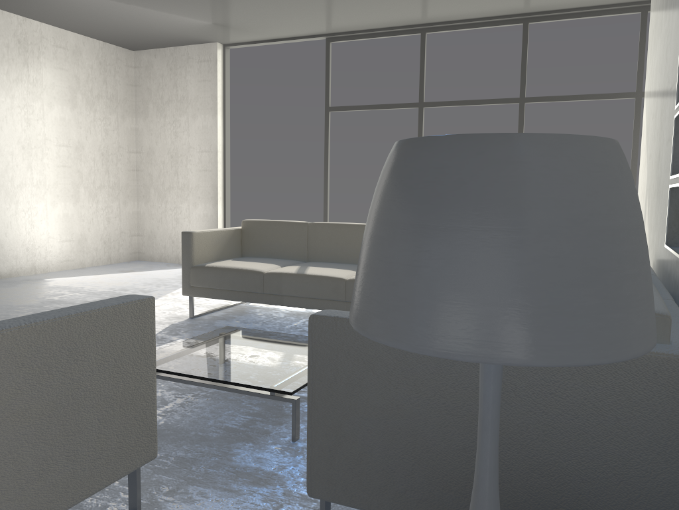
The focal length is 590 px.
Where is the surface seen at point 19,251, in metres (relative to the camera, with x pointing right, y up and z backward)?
(-3.13, 0.04, -5.76)

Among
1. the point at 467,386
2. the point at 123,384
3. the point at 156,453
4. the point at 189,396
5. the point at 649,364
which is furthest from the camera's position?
the point at 189,396

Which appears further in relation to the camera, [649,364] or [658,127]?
[658,127]

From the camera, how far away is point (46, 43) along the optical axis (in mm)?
5906

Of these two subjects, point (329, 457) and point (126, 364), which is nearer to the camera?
point (329, 457)

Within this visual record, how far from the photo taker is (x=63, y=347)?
1268 mm

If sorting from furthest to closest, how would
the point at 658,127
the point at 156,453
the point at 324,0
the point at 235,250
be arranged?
the point at 324,0 > the point at 235,250 > the point at 658,127 > the point at 156,453

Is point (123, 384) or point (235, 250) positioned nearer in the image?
point (123, 384)

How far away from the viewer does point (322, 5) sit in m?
5.17

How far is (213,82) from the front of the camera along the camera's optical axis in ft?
21.5

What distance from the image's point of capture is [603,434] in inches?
43.6

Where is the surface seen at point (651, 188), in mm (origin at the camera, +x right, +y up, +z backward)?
(1609, 340, -3032)

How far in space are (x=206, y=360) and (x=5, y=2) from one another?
15.2 feet

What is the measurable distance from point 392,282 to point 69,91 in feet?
21.4

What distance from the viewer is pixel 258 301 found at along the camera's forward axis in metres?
3.77

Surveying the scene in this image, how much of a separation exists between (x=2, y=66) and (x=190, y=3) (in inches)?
75.5

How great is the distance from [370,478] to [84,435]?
66cm

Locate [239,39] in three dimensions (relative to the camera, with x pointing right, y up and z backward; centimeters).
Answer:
(-109, 233, -637)

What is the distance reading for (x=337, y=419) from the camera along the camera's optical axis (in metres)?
1.33

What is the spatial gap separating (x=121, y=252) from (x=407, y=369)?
637 cm

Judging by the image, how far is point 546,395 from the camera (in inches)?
45.0

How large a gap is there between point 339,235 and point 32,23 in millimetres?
4011

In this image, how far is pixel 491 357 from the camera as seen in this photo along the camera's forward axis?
54cm
